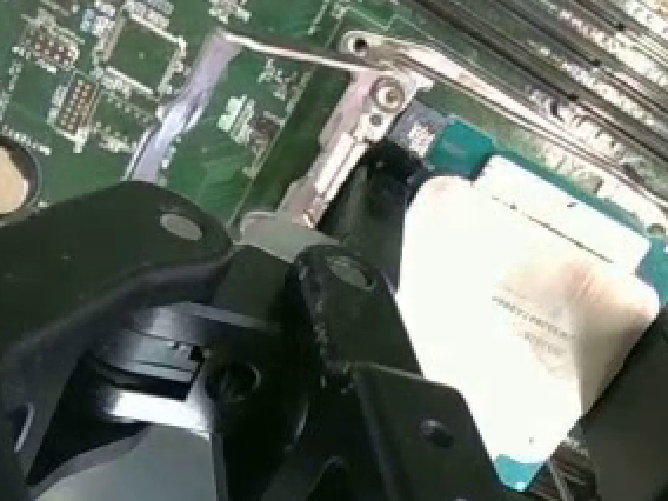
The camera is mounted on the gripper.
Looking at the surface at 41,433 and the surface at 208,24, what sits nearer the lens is the surface at 41,433.
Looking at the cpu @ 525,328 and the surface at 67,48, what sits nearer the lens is the cpu @ 525,328.
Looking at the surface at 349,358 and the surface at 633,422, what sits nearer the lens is the surface at 349,358.
